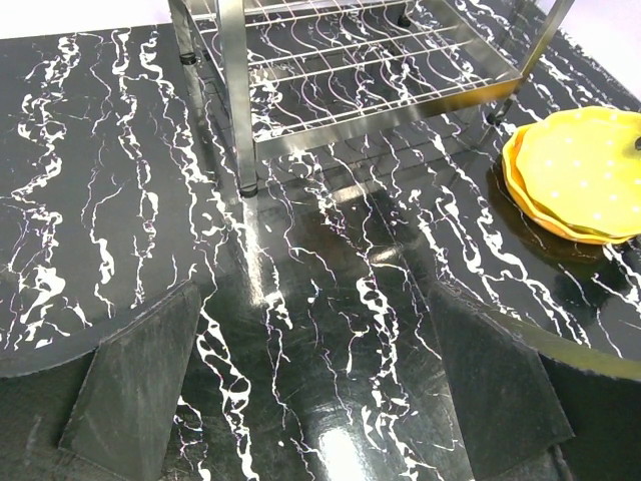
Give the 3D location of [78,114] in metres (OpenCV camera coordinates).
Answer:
(-0.308, -0.164, 0.489)

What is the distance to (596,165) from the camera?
0.495 metres

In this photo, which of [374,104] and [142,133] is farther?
[374,104]

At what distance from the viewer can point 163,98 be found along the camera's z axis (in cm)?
51.9

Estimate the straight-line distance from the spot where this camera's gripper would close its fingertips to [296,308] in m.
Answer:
0.245

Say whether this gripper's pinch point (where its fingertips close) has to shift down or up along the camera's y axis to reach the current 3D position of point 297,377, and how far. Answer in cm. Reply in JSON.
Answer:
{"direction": "down", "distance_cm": 10.2}

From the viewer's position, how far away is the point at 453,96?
1.539 ft

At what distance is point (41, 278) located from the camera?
1.235 feet

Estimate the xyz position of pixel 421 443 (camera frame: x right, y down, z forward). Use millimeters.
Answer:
(86, 173, 337)

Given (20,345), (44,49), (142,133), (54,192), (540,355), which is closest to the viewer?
(540,355)

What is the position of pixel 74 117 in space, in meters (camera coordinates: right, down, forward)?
(-0.311, -0.159, 0.486)

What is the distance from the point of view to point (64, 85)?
0.513m

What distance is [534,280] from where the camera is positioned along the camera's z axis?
0.433 m

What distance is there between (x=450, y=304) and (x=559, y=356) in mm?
50

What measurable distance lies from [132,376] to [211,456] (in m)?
0.266

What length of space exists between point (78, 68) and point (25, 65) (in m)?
0.067

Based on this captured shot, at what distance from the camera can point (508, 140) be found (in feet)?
1.791

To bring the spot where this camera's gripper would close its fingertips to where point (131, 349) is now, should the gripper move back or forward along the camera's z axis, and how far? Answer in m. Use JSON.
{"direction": "back", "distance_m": 0.055}

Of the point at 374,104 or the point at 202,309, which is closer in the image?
the point at 202,309

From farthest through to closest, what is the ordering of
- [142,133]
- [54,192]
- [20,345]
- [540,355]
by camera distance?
[142,133] → [54,192] → [20,345] → [540,355]

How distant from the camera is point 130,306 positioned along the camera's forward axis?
14.66 inches

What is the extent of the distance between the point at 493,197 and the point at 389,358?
25.4 centimetres

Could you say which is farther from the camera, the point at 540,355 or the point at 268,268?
the point at 268,268

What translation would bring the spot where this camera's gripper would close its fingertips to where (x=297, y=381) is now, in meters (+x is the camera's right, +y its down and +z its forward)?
(-0.020, 0.105, 0.204)

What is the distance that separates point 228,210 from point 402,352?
0.783 feet

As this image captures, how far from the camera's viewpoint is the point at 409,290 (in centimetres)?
41.1

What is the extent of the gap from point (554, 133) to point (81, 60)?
0.656m
